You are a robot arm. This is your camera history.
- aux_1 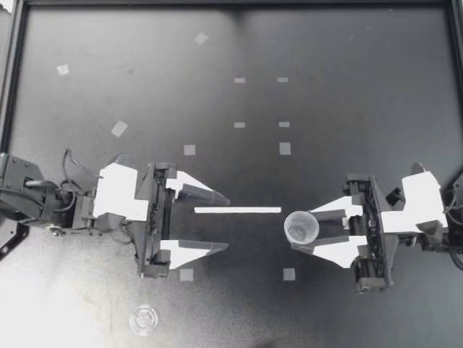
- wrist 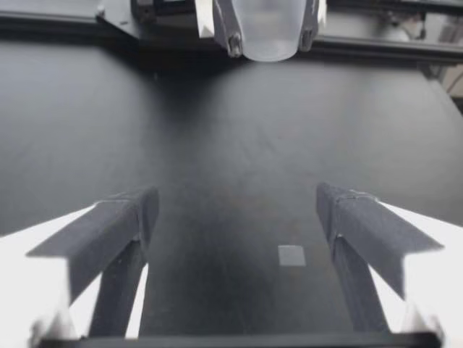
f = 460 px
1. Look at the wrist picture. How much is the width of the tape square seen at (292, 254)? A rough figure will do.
2 centimeters
